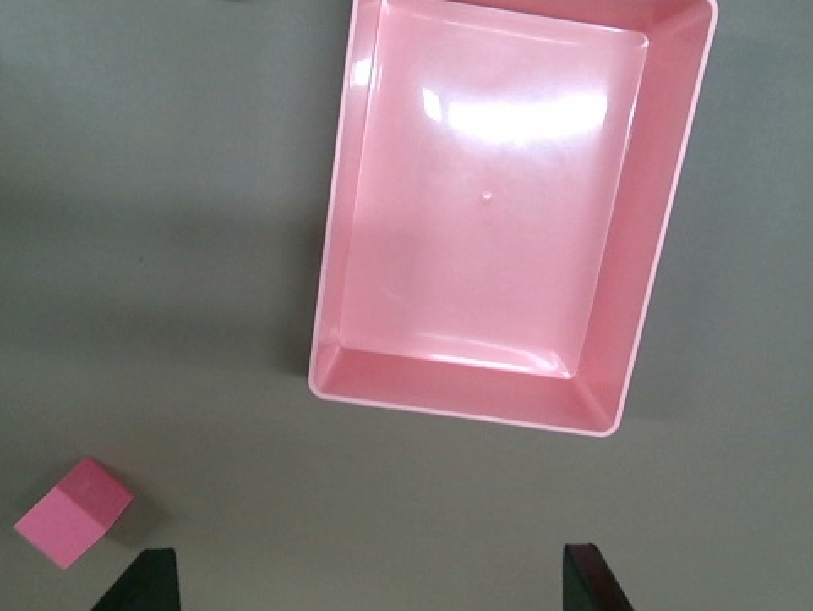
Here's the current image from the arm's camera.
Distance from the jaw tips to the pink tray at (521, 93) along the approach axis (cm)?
Approximately 39.1cm.
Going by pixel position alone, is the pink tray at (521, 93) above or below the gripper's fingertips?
Above.
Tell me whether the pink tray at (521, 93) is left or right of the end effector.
Right.
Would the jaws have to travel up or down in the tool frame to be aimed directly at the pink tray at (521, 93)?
Up.
